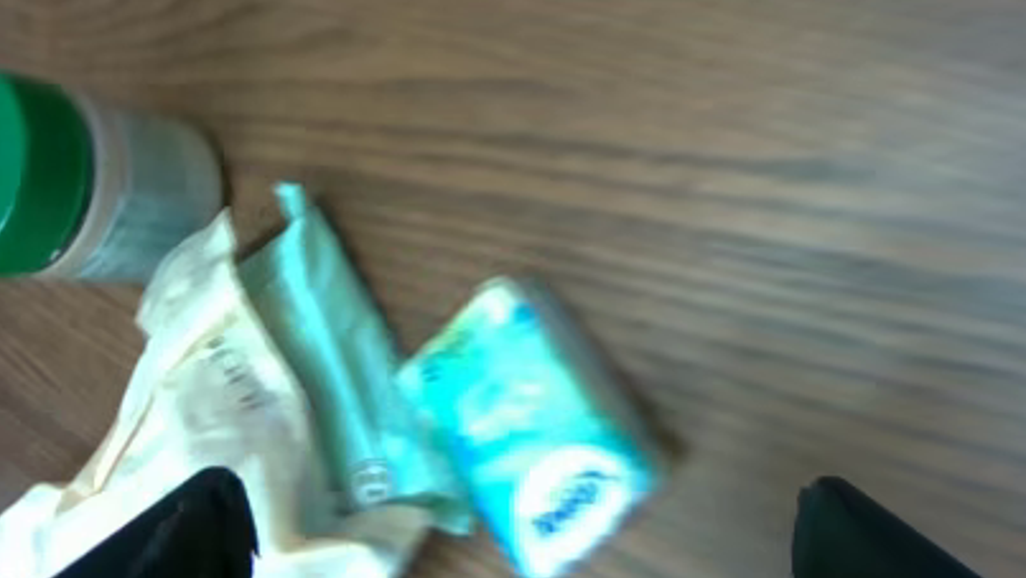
Facing the same way as the lens, would the green-lidded jar be off to your right or left? left
For an observer opposite the camera and looking at it, does the wipes packet seen at (507,383) appear to the left of the green-lidded jar? yes
